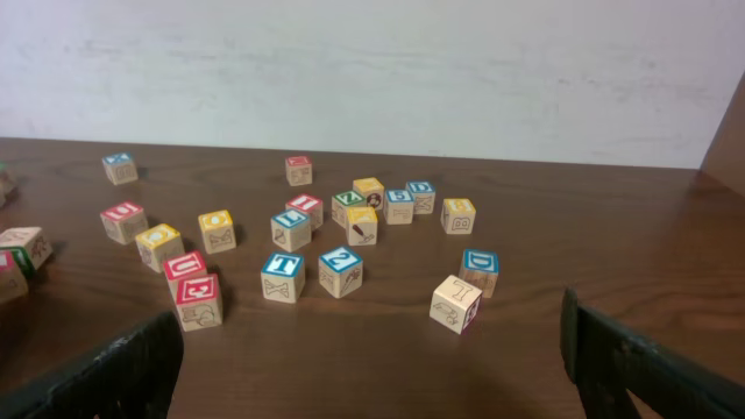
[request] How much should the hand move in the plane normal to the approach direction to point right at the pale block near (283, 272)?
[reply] 7.3 centimetres left and 11.0 centimetres down
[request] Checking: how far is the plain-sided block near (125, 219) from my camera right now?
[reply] 37.7 centimetres
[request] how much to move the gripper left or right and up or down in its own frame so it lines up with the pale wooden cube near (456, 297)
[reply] 7.0 centimetres right and 12.1 centimetres down
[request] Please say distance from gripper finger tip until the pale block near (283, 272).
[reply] 23.5 centimetres
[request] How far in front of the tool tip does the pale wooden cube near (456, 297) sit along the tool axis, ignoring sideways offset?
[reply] 17.6 centimetres
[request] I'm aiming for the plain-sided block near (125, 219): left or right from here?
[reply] left
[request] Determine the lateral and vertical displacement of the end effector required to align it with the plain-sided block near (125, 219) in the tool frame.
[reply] 24.7 centimetres left and 9.6 centimetres down
